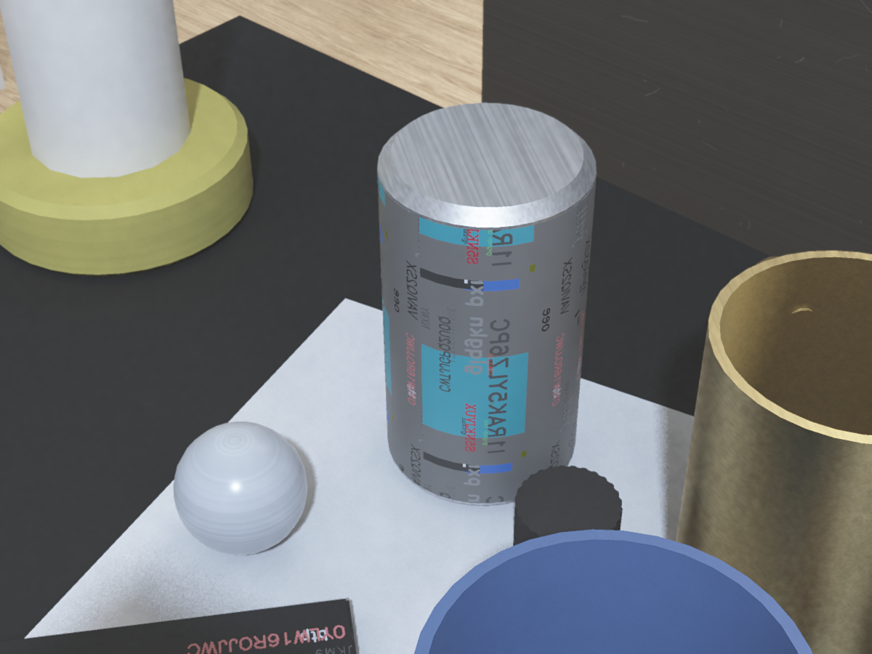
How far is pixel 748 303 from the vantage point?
39.9cm

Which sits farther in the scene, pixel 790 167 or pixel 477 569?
pixel 790 167

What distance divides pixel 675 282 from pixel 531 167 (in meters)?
0.17

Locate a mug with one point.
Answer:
[780,462]

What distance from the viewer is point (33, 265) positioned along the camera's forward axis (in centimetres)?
59.1

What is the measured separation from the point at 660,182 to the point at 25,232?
46.2 centimetres

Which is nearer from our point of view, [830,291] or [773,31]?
[830,291]

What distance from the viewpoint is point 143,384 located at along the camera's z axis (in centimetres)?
53.3

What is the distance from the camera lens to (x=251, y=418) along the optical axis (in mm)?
516

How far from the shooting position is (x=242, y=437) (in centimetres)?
44.7

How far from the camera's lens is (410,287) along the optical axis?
430 mm

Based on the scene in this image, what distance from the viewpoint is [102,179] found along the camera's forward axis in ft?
1.89

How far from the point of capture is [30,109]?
1.873ft

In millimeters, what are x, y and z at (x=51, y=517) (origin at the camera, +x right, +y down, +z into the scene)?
(-130, 64, 481)

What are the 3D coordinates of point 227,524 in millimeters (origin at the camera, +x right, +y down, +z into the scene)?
(-64, 61, 440)

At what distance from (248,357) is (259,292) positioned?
0.04 meters

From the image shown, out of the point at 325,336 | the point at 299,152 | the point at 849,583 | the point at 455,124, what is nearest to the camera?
the point at 849,583

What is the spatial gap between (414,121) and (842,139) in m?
0.43
